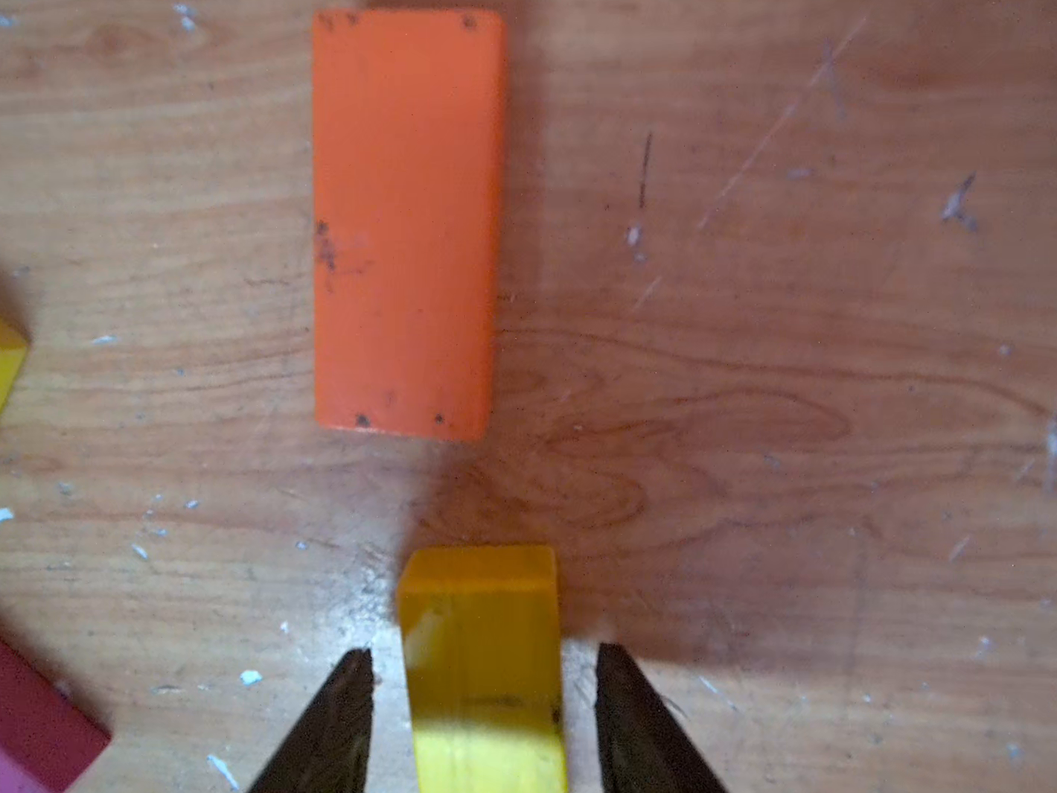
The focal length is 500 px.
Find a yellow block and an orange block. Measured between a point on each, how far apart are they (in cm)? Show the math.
Yellow block: pixel (479, 619), depth ≈ 8.5 cm
Orange block: pixel (409, 71), depth ≈ 7.5 cm
Difference in the image plane ≈ 8.2 cm
Depth difference = 8.5 − 7.5 = 1.0 cm
Total distance = √(difference in the image plane² + depth difference²) = √(8.2² + 1.0²) = 8.3 cm
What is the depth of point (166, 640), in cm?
11.7
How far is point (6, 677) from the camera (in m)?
0.117
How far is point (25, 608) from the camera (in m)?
0.120
